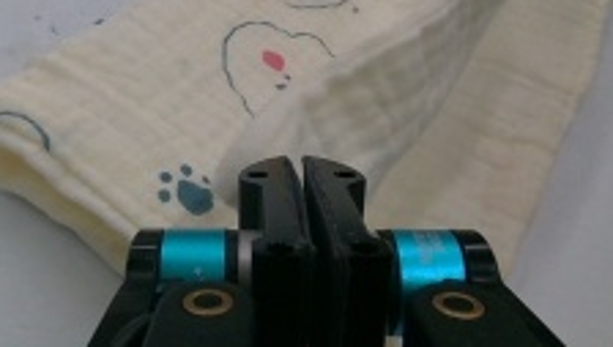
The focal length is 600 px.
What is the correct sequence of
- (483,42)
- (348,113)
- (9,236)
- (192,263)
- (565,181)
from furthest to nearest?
(483,42) > (565,181) > (348,113) > (9,236) > (192,263)

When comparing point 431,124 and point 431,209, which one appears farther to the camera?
point 431,124

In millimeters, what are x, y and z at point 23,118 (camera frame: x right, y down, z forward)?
(-72, -14, 144)

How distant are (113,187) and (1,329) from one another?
4.2 centimetres

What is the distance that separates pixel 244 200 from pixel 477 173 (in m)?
0.114

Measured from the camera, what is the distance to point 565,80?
9.26 inches

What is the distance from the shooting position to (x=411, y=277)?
8.2 cm

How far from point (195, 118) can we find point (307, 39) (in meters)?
0.063

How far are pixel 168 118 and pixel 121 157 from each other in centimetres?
2.2

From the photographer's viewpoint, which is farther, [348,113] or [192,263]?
[348,113]

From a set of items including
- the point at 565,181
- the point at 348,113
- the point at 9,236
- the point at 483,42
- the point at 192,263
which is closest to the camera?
the point at 192,263

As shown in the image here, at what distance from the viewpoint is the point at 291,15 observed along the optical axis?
0.733 ft

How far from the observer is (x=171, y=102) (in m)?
0.173

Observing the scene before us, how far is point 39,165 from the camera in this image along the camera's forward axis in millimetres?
140

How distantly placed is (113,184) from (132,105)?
0.033m

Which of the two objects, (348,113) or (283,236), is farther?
(348,113)

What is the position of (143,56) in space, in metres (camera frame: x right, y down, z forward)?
(-0.051, -0.037, 0.182)

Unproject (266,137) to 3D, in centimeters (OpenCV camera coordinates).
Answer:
(-1.0, -0.9, 15.0)

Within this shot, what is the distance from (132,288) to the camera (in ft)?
0.260

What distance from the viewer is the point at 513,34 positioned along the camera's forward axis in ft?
0.816

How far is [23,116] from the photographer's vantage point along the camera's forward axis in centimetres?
14.5

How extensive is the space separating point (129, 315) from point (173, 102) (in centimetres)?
10.9

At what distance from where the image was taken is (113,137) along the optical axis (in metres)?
0.156
